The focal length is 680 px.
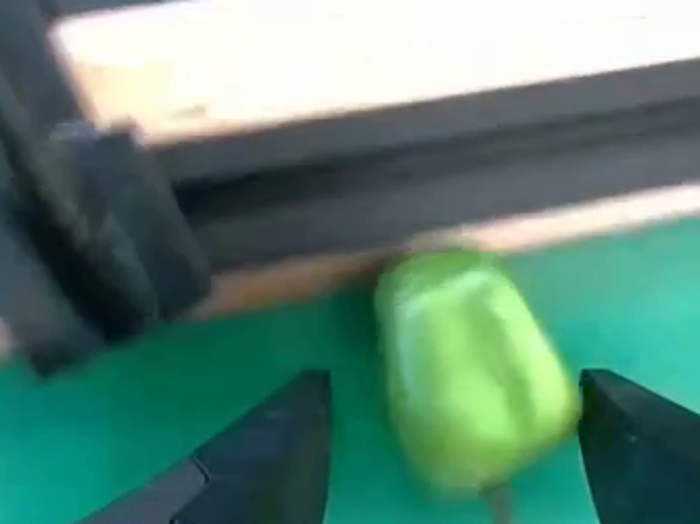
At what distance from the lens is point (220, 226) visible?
104 millimetres

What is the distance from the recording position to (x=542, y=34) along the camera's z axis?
11.2 centimetres

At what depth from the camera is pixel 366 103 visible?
0.348 ft

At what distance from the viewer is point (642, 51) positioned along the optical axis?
113 mm

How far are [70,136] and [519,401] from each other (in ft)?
0.233

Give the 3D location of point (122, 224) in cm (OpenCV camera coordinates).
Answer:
(-3.1, -0.5, 9.7)

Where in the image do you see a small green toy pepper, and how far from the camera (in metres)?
[471,378], 0.096 metres

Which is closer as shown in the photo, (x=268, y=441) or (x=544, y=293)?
(x=268, y=441)

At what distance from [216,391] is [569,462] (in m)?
0.066

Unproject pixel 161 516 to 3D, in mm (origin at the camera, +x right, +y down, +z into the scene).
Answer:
(-17, 23, 62)

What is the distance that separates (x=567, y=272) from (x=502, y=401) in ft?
0.131

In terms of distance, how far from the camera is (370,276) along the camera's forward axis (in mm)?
118

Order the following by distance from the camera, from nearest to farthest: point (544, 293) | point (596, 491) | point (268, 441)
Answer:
point (268, 441) → point (596, 491) → point (544, 293)

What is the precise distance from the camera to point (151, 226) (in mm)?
97

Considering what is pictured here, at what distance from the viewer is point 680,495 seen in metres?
0.075

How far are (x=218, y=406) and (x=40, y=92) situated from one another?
0.186ft

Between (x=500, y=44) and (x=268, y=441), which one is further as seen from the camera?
(x=500, y=44)

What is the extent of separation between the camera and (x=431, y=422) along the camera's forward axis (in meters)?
0.095
